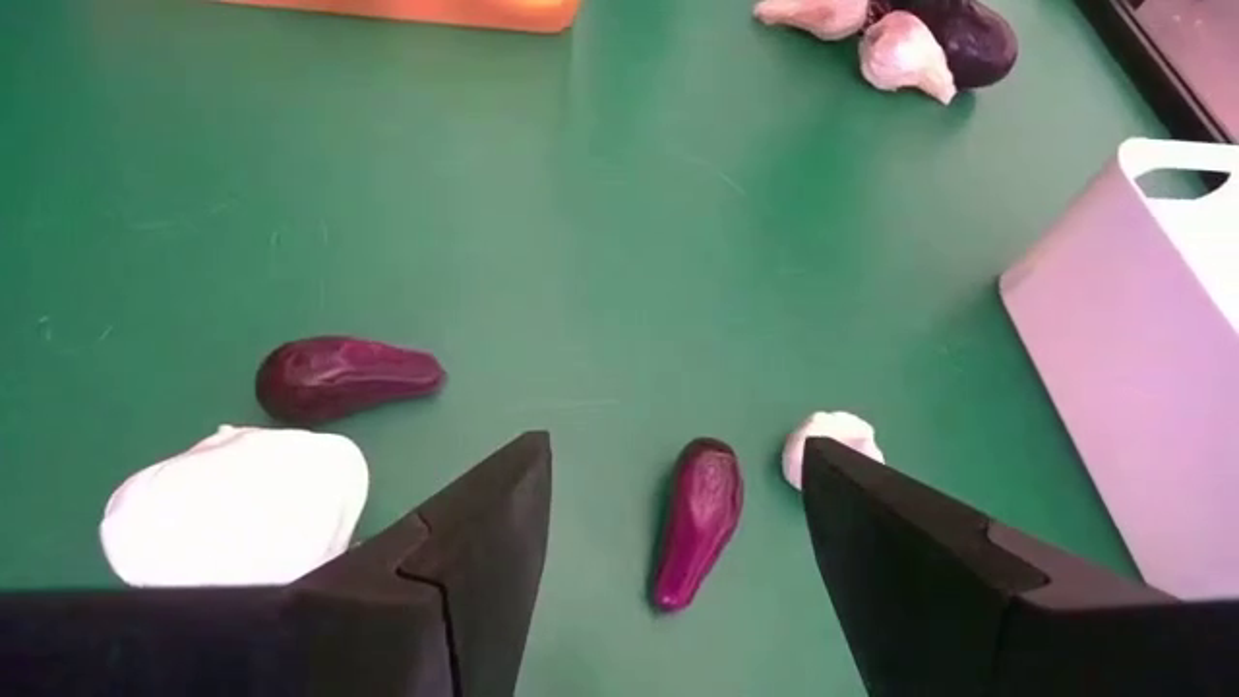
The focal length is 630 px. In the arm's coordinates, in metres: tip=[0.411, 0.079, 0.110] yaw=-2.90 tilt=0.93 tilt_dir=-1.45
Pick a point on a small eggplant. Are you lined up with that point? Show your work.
Small eggplant: pixel (697, 519)
Spot straight below the gripper: (597, 591)
Offset right in the picture ≈ 0.031 m
Offset up in the picture ≈ 0.020 m
Picture right, in the arm's axes = (cos(yaw), sin(yaw)) = (cos(-2.90), sin(-2.90)) = (-0.971, -0.239)
Picture up, in the arm's axes = (-sin(yaw), cos(yaw)) = (0.239, -0.971)
Move = offset right * picture right + offset up * picture up = 0.031 * (-0.971, -0.239) + 0.020 * (0.239, -0.971) = (-0.025, -0.027) m
New position = tip + move = (0.411, 0.079) + (-0.025, -0.027) = (0.386, 0.052) m
Distance to move = sqrt((-0.025)^2 + (-0.027)^2) = 0.037 m
Lined up (within 0.02 m)? 0.037 >= 0.02, so no
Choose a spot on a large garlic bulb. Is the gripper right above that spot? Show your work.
Large garlic bulb: pixel (233, 508)
Spot straight below the gripper: (597, 591)
Offset right in the picture ≈ -0.098 m
Offset up in the picture ≈ 0.008 m
Picture right, in the arm's axes = (cos(yaw), sin(yaw)) = (cos(-2.90), sin(-2.90)) = (-0.971, -0.239)
Picture up, in the arm's axes = (-sin(yaw), cos(yaw)) = (0.239, -0.971)
Move = offset right * picture right + offset up * picture up = -0.098 * (-0.971, -0.239) + 0.008 * (0.239, -0.971) = (0.097, 0.016) m
New position = tip + move = (0.411, 0.079) + (0.097, 0.016) = (0.508, 0.095) m
Distance to move = sqrt(0.097^2 + 0.016^2) = 0.098 m
Lined up (within 0.02 m)? 0.098 >= 0.02, so no
